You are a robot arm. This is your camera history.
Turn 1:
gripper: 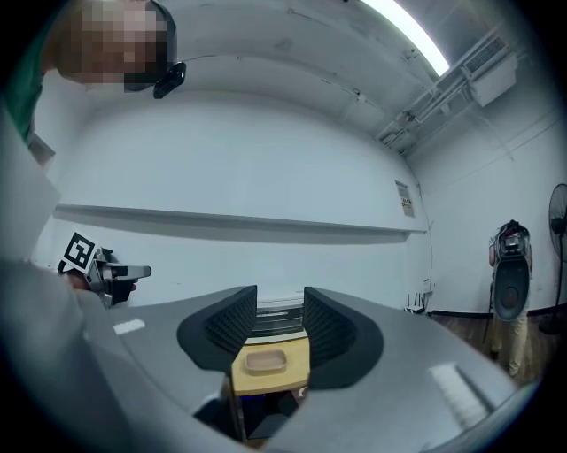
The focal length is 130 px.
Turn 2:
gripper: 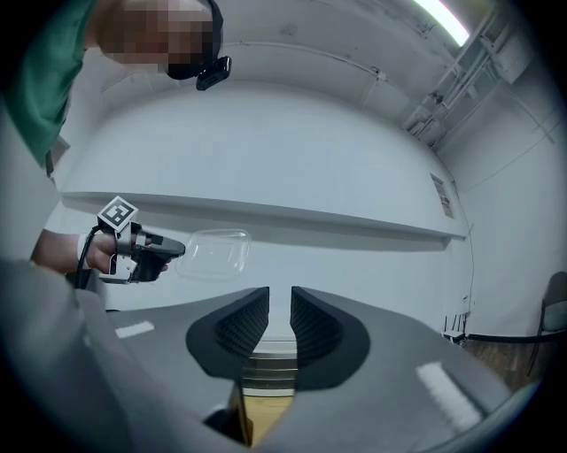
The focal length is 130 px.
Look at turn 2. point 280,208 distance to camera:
72.3 centimetres
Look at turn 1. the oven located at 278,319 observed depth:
66.8 centimetres
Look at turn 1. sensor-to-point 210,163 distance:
93.8 centimetres
